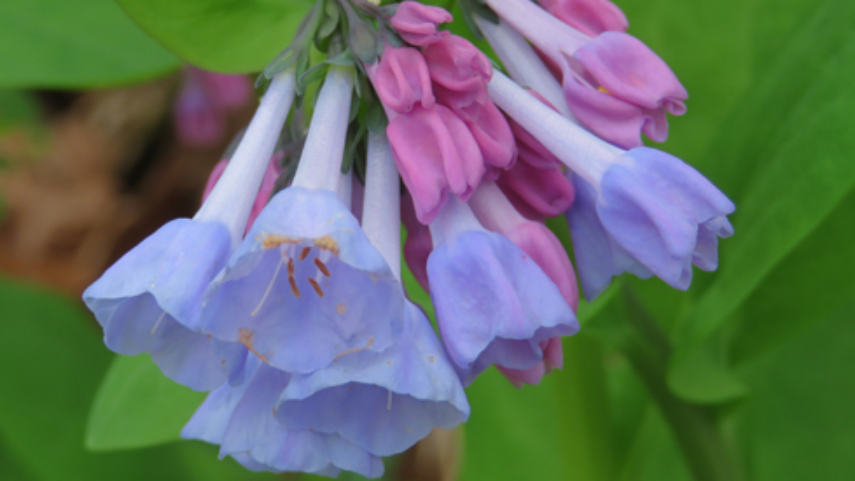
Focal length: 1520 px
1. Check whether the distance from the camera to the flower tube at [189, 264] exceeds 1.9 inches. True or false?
True
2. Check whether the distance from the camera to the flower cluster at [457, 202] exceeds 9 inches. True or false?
False
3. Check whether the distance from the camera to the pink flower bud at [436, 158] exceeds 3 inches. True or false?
True
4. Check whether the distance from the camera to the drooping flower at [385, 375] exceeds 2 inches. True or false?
True
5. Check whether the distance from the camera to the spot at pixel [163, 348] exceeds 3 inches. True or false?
True
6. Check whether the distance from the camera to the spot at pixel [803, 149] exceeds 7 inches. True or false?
False
